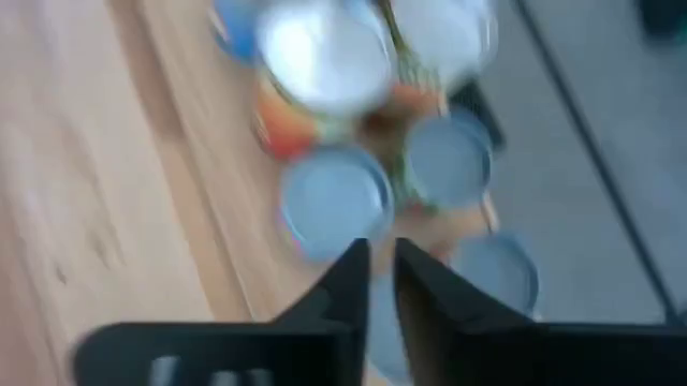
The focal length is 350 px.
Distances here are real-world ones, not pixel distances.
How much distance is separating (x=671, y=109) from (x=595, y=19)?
0.440 m

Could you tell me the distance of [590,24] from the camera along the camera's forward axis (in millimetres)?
1276

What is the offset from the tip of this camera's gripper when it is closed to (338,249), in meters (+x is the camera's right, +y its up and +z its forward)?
(-0.015, -0.011, 0.088)

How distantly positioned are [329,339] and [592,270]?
126.1 cm

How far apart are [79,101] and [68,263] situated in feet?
0.404

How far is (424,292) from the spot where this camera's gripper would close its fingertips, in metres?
0.037

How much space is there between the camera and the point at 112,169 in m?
0.262

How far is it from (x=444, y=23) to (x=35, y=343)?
32.7cm

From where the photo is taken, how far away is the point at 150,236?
0.851 ft

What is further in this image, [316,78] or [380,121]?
[380,121]

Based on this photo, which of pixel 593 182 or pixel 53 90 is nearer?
pixel 53 90

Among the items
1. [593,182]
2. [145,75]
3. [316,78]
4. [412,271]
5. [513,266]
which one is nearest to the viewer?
[412,271]

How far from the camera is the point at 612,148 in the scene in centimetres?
116.9

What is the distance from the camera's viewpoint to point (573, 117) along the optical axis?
3.792 feet

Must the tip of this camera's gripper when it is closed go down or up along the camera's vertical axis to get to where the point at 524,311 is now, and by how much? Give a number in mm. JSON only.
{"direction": "down", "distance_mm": 56}

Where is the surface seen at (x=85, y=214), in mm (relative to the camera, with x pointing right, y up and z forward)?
(-189, -13, 250)

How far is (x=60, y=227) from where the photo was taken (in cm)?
24.4

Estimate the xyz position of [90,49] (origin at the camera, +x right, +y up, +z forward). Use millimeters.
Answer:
(-204, 118, 276)

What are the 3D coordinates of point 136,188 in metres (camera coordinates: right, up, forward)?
(-0.160, 0.007, 0.264)

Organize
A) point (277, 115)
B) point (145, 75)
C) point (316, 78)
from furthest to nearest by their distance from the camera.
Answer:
1. point (145, 75)
2. point (277, 115)
3. point (316, 78)

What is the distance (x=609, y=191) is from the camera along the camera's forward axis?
1.129 m

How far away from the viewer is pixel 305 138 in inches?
7.69

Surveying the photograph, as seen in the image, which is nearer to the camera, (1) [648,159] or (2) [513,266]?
(2) [513,266]

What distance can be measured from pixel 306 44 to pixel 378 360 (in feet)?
0.688

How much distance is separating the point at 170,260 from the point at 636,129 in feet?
5.016

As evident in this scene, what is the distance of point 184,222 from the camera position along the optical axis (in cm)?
26.9

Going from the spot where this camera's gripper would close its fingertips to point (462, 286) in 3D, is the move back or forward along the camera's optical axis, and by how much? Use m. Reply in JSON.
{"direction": "back", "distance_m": 0.037}
